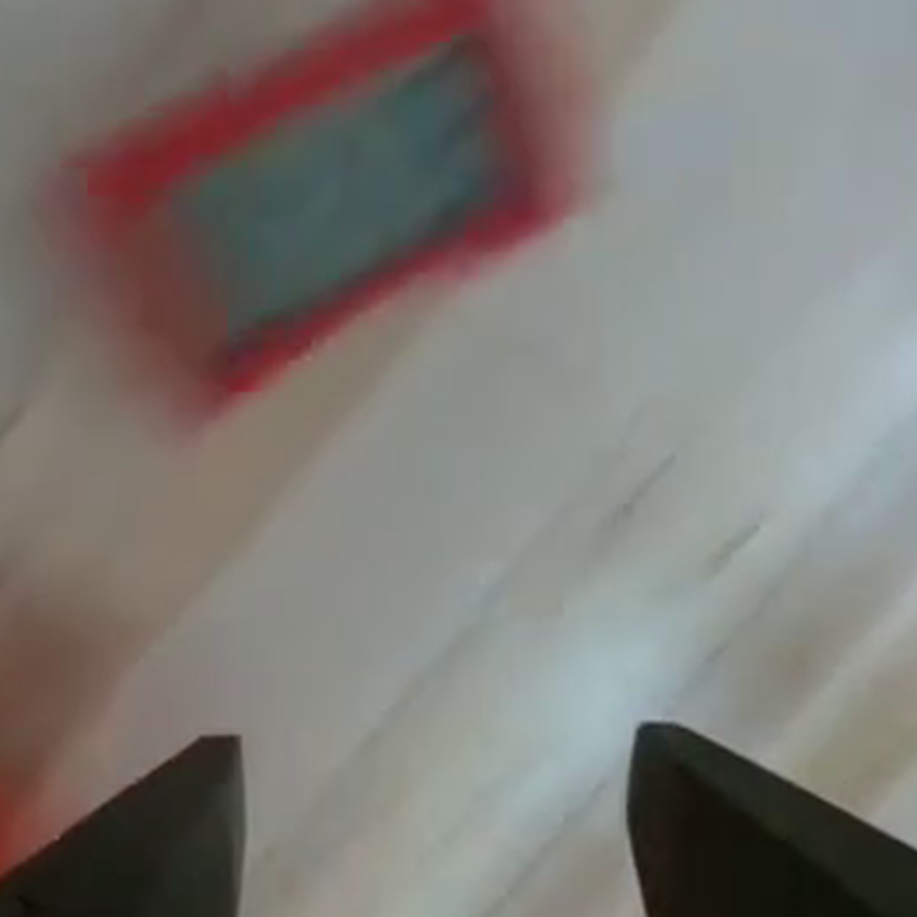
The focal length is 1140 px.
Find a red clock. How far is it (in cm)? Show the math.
Pixel: (351, 173)
Edges: (114, 298), (551, 69)
Size in the image = √((551 - 114)² + (298 - 69)²) = 493 px
True size ≈ 6.9 cm
Depth = focal length · true size / size in the image = 1140 · 6.9 / 493 = 16.0 cm
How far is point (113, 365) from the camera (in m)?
0.15
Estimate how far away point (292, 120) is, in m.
0.14
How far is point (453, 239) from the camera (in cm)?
16.0
